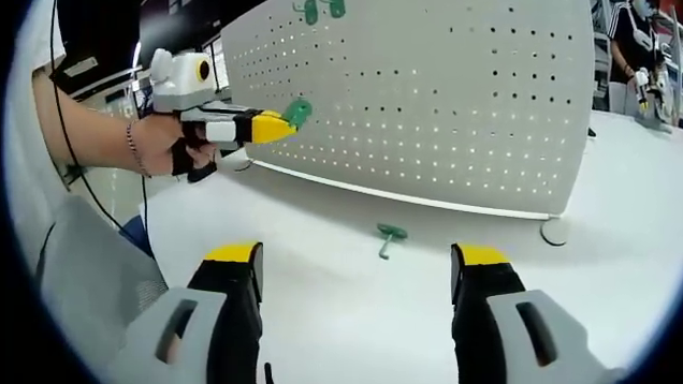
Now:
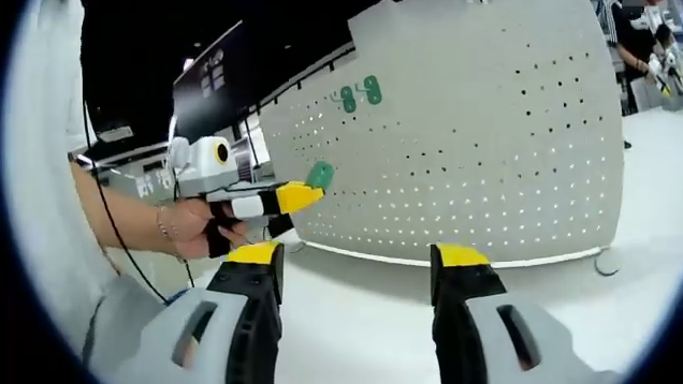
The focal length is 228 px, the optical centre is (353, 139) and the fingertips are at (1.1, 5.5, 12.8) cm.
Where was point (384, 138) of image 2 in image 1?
[343, 61]
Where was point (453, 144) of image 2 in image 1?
[412, 85]
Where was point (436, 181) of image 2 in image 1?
[389, 120]
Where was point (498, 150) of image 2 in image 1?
[457, 102]
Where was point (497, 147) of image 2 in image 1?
[456, 98]
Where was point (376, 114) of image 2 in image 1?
[337, 29]
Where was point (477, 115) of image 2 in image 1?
[440, 58]
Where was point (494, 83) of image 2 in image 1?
[464, 31]
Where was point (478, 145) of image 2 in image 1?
[437, 92]
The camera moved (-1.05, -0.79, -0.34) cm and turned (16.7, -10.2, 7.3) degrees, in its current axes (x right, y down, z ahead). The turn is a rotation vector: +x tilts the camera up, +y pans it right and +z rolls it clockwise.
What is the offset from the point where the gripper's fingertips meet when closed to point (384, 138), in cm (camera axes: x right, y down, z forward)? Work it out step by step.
In image 1: (343, 61)
Lens distortion: small
Without the rotation = (343, 61) rotated by (-16.7, 10.2, -7.3) degrees = (378, 129)
Disparity in y = 129 − 138 = -9 px, too small to triangulate
Depth ≈ 34.8 cm
Right of the camera = (x − centre x) × depth / focal length = (384 − 353) × 34.8 / 228 = 4.7 cm
Down from the camera = (y − centre y) × depth / focal length = (138 − 139) × 34.8 / 228 = -0.2 cm
Offset = (right, down, depth) − fingertips = (4.7, -0.2, 34.8) − (1.1, 5.5, 12.8) = (3.6, -5.7, 22.0) cm
Is that point where the fingertips would close? no
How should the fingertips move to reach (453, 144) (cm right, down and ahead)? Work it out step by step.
In image 1: (412, 85)
Lens distortion: small
Without the rotation = (412, 85) rotated by (-16.7, 10.2, -7.3) degrees = (452, 141)
Disparity in y = 141 − 144 = -3 px, too small to triangulate
Depth ≈ 28.2 cm
Right of the camera ≈ 13.3 cm
Down from the camera ≈ 0.7 cm
Offset = (right, down, depth) − fingertips = (13.3, 0.7, 28.2) − (1.1, 5.5, 12.8) = (12.2, -4.8, 15.4) cm
Is that point where the fingertips would close? no
